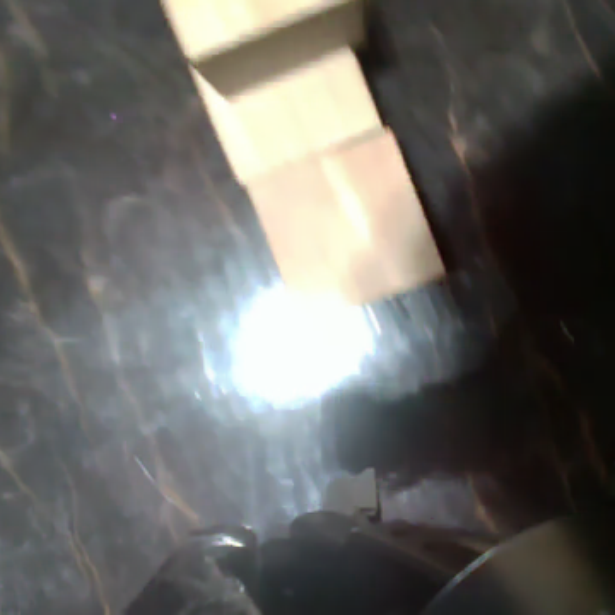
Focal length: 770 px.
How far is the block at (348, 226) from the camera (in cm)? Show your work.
Real span ≈ 4.8 cm
Opposite edges: (274, 255), (418, 201)
Span in the image = sqrt((418 - 274)^2 + (255 - 201)^2) = 154 px
Distance = focal length * real span / span in the image = 770 * 4.8 / 154 = 24.0 cm
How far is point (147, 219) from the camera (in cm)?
29.3
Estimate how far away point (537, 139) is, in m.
0.287
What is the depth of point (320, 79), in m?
0.242
